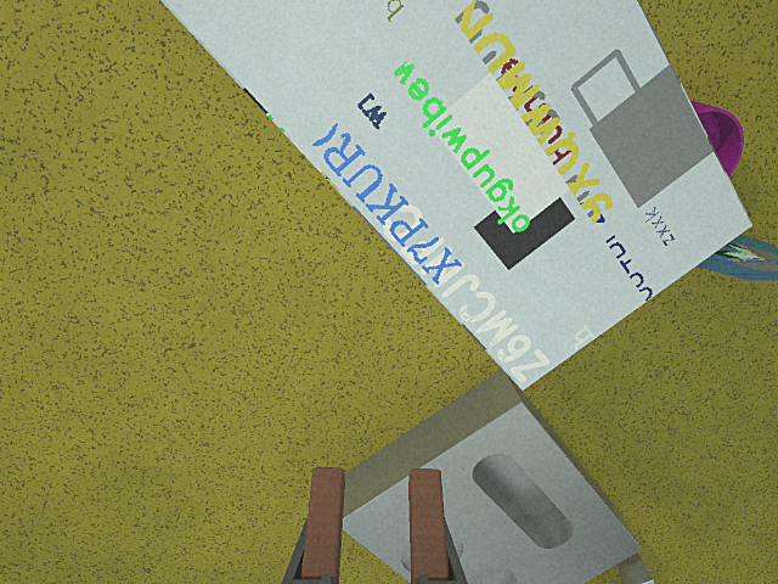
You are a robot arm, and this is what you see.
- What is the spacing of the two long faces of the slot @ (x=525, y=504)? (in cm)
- Approximately 2.6 cm
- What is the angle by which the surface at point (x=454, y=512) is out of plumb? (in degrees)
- Approximately 90 deg
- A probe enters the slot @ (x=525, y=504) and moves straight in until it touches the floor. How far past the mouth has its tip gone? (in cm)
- Approximately 2.6 cm
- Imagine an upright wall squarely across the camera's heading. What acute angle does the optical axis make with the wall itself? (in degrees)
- Approximately 29 deg
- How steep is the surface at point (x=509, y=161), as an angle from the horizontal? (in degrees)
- Approximately 0 deg
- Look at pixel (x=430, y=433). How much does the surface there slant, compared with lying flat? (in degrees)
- Approximately 90 deg
